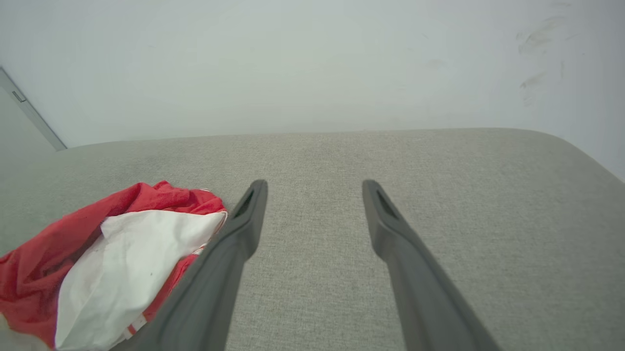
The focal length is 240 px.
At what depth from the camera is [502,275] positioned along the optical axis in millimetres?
201

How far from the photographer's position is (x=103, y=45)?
1.876ft

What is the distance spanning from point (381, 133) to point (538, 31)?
372 mm

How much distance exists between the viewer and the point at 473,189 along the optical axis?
282 millimetres

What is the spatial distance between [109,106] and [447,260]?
0.899 m

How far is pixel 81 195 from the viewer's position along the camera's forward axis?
35.7cm

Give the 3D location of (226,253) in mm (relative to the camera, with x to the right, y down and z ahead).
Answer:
(-26, 24, 71)

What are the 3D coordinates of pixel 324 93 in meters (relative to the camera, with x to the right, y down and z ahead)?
(0.031, -0.188, 0.569)

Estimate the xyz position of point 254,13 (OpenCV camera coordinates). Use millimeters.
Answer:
(-120, -330, 490)

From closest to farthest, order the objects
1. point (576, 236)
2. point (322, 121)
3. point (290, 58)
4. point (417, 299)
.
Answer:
point (417, 299) < point (576, 236) < point (290, 58) < point (322, 121)

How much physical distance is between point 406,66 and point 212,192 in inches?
18.28

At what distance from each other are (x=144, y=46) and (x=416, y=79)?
64.1 cm

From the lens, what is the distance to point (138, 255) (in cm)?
20.1

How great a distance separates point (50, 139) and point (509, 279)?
125.6cm

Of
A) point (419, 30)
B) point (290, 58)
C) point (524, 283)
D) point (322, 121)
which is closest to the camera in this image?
point (524, 283)

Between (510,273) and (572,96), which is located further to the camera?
(572,96)

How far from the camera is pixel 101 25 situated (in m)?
0.544

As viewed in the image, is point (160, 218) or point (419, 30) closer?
point (160, 218)

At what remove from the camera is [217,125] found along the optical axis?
2.175 feet

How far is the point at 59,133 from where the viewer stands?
2.555 feet

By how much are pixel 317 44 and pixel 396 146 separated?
29.6 cm

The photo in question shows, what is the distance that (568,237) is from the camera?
8.73 inches

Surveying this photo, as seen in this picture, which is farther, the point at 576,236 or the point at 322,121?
the point at 322,121
